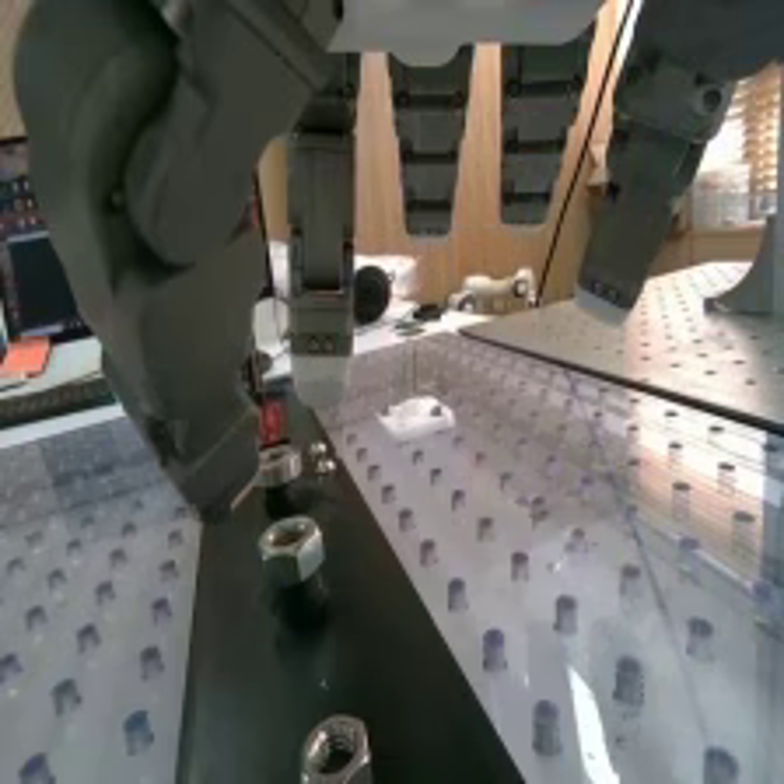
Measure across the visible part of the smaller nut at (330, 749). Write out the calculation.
True span: about 1.3 cm
Edges: (302, 749), (369, 749)
Span in the image = 369 - 302 = 67 px
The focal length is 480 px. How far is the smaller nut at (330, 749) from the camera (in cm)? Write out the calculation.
Depth = focal length * true span / span in the image = 480 * 1.3 / 67 = 9.3 cm
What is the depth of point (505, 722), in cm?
11.5
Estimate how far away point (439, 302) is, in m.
2.972
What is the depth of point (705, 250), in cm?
255.0
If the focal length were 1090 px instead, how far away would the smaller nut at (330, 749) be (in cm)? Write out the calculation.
Depth = focal length * true span / span in the image = 1090 * 1.3 / 67 = 21.1 cm
